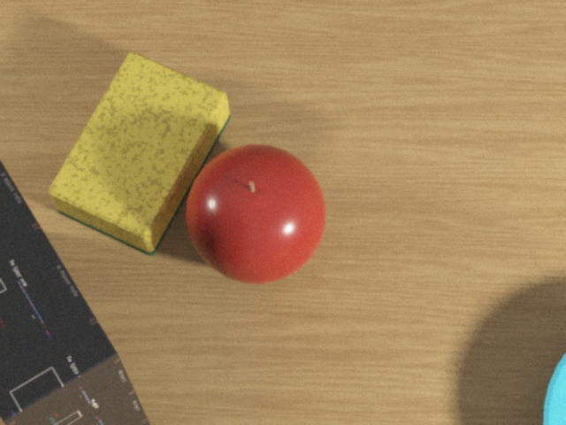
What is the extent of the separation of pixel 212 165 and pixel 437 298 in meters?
0.159

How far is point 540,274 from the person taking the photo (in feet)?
3.436

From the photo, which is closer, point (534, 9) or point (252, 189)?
point (252, 189)

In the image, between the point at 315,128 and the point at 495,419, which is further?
the point at 315,128

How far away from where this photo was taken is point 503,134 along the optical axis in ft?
3.547

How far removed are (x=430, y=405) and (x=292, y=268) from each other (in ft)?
0.376

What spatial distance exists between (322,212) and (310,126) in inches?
3.59

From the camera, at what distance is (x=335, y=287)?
1.050 meters

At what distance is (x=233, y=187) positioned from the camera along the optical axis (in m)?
0.995

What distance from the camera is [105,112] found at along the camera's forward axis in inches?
41.71

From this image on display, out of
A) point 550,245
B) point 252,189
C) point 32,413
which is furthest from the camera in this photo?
point 550,245

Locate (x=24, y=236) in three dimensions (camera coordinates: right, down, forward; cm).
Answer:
(-11.2, 1.1, 75.5)

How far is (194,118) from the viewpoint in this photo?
1056 millimetres

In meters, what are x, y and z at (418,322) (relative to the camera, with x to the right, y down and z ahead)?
(0.081, 0.066, 1.040)

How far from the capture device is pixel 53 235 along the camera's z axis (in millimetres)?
1070

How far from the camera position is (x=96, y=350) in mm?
735
